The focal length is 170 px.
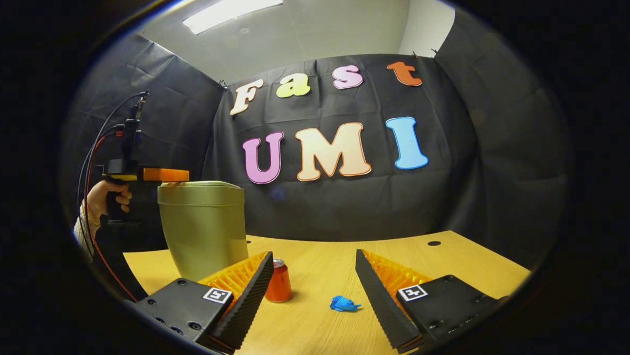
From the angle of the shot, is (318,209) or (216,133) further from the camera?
(216,133)

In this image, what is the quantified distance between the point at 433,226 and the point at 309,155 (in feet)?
2.482

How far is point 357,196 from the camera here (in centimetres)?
75.9

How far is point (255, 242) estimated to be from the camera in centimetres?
81.8

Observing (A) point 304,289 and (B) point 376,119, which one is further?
(B) point 376,119

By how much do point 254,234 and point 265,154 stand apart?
0.567 m

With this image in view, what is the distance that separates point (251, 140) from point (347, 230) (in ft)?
2.747

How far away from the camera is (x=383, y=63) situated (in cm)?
79.9

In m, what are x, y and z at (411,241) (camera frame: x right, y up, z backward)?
(0.433, -0.325, -0.609)

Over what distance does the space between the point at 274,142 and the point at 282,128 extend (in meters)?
0.112

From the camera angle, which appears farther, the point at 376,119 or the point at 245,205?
the point at 245,205

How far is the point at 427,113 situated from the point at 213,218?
40.02 inches

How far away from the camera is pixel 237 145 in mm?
1046

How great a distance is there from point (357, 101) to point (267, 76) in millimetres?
838

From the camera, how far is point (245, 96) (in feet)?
3.694

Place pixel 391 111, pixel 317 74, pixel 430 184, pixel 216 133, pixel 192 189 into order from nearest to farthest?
pixel 192 189 < pixel 430 184 < pixel 391 111 < pixel 317 74 < pixel 216 133

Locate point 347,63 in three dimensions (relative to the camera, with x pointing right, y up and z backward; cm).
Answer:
(22.6, 90.3, -89.2)

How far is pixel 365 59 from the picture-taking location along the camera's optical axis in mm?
849

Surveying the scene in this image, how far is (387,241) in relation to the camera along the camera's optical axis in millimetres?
681

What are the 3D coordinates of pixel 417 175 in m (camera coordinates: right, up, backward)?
(0.473, 0.010, -0.670)

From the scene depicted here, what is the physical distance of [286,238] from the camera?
34.38 inches

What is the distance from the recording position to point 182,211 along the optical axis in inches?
10.63

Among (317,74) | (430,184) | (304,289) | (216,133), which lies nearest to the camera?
(304,289)
